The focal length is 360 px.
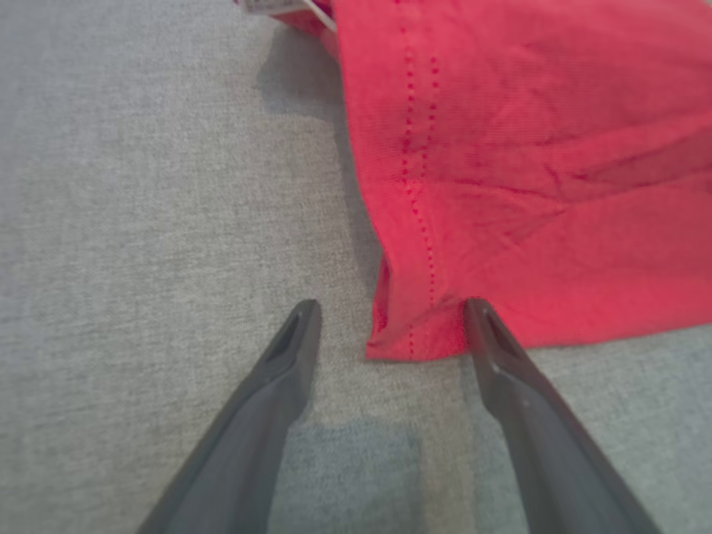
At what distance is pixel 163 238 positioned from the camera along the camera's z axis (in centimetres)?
10.9

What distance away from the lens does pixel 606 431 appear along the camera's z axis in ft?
0.305

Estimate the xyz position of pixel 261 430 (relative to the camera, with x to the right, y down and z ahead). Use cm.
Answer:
(-1.8, 3.2, 7.1)

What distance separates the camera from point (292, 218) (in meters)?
0.114

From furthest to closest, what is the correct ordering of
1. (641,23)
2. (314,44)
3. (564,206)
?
(314,44) → (564,206) → (641,23)

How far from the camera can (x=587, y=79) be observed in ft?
0.253

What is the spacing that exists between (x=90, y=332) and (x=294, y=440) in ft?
0.192

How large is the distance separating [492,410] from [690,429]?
0.075 metres

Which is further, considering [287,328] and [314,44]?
[314,44]

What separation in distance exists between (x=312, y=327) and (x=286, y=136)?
7.1 centimetres

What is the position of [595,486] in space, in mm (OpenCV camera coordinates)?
(37, 34, 50)

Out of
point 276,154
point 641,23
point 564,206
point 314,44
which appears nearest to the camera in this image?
point 641,23

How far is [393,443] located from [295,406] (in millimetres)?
28

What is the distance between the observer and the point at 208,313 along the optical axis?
0.330ft

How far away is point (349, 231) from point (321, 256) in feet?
0.040

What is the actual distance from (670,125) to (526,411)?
7.6cm

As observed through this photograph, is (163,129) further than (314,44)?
No

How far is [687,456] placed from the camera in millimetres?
91

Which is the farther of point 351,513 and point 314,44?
point 314,44

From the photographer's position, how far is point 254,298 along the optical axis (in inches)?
4.05

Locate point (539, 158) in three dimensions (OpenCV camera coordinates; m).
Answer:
(0.046, -0.028, 0.087)

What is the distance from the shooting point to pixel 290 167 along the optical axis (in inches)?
4.84

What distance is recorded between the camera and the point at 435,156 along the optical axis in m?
0.080
